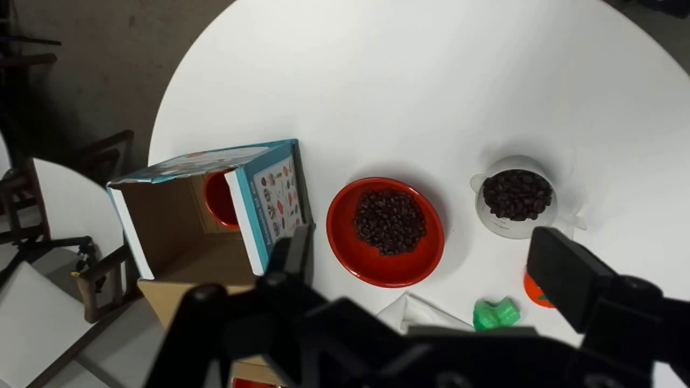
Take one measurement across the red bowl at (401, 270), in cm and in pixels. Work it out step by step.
Real size: about 16.5 cm
Edges: (330, 205), (439, 259)
Size in pixels = sqrt((439 - 330)^2 + (259 - 205)^2) = 122 px
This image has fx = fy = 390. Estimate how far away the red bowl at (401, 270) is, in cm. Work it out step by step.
Depth = focal length * real size / size in pixels = 390 * 16.5 / 122 = 52.7 cm
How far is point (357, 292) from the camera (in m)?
0.660
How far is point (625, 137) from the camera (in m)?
0.445
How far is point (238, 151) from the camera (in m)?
0.591
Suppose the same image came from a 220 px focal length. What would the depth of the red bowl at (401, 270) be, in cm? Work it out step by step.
Depth = focal length * real size / size in pixels = 220 * 16.5 / 122 = 29.8 cm
